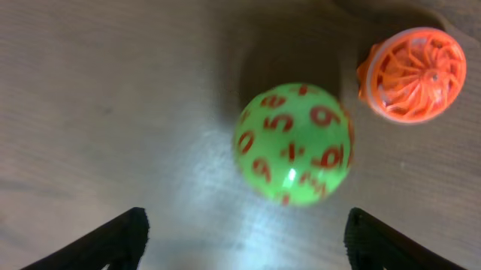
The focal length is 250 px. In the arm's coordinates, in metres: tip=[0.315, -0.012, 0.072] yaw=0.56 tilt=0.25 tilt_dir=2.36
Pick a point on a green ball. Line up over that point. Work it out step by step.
Green ball: at (294, 134)
Where the gripper would land: (243, 188)
Offset right in the image ~ 0.022 m
Offset up in the image ~ 0.032 m
Image right, in the arm's axes = (cos(yaw), sin(yaw)) = (cos(0.56), sin(0.56)) = (0.847, 0.531)
Image up, in the arm's axes = (-sin(yaw), cos(yaw)) = (-0.531, 0.847)
Move = offset right * image right + offset up * image up = 0.022 * (0.847, 0.531) + 0.032 * (-0.531, 0.847) = (0.002, 0.039) m
Goal = tip + move = (0.315, -0.012) + (0.002, 0.039) = (0.317, 0.027) m
Length of the move = sqrt(0.002**2 + 0.039**2) = 0.039 m
Lined up before moving (within 0.02 m)? 0.039 >= 0.02, so no
